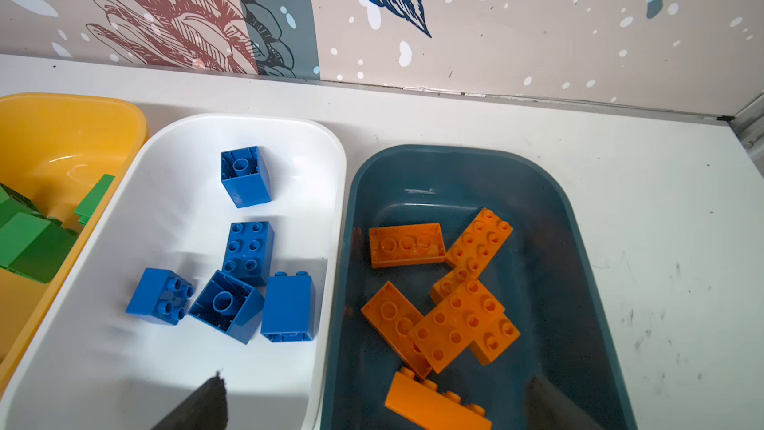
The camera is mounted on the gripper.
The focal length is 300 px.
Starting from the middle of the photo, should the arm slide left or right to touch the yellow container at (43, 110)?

Left

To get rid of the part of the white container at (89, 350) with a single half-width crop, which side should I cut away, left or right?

Left

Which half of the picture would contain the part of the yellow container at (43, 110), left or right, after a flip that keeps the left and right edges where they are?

Left

